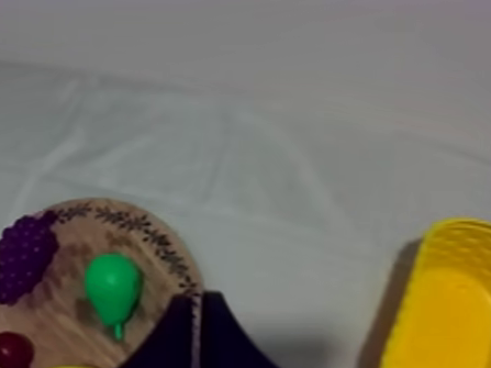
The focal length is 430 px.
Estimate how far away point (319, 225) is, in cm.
49.5
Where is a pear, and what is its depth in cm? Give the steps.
Position in the image: (114, 287)
Endpoints: (98, 317), (125, 256)
Size in pixels = sqrt((125 - 98)^2 + (317 - 256)^2) = 67 px
Physical size ≈ 7.1 cm
Depth = focal length * physical size / size in pixels = 430 * 7.1 / 67 = 45.6 cm
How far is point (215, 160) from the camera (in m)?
0.549
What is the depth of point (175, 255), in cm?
48.1
